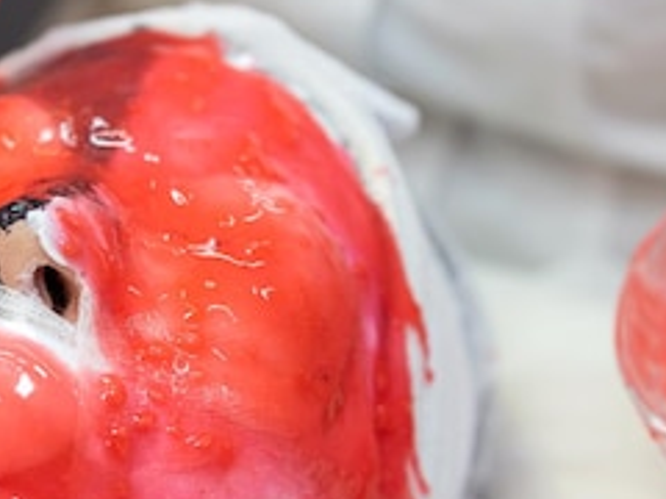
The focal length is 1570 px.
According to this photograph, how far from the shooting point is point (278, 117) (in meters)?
0.56

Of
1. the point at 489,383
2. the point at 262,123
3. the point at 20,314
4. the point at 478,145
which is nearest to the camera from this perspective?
the point at 20,314

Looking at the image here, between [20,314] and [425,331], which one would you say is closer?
[20,314]

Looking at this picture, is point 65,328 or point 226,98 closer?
point 65,328

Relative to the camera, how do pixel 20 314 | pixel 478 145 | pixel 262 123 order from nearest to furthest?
pixel 20 314 → pixel 262 123 → pixel 478 145

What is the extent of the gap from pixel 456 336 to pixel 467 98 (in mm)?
222

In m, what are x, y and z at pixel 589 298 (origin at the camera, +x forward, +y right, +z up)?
(0.76, 0.12, -0.02)

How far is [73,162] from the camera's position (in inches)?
19.9

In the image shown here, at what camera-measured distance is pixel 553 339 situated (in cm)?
73

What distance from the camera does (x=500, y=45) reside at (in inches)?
30.2

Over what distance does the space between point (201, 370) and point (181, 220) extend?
0.06 metres

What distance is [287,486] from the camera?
18.3 inches

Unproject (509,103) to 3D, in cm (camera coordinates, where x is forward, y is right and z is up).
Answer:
(79, 9, 7)

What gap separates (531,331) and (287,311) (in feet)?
0.91

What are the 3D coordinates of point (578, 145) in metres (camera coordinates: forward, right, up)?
(0.80, 0.12, 0.05)

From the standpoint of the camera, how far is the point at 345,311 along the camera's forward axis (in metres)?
0.51

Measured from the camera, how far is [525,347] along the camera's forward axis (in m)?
0.73

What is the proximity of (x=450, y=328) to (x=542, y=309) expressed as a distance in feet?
0.52

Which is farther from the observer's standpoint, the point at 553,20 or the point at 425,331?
the point at 553,20

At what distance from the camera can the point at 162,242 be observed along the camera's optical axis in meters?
0.48

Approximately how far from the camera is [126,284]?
0.46 meters

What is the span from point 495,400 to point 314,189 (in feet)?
0.65

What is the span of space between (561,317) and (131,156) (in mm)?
292
